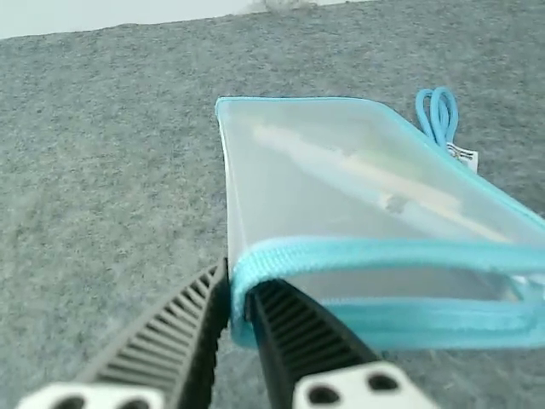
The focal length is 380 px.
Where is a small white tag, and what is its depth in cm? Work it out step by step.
Position in the image: (468, 157)
Opposite edges: (448, 142), (477, 163)
Apparent span = √((477 - 448)² + (163 - 142)²) = 36 px
True span ≈ 2.3 cm
Depth = focal length × true span / apparent span = 380 × 2.3 / 36 = 24.3 cm
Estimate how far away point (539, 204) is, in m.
0.23
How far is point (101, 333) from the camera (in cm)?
20.4
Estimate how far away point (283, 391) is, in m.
0.08
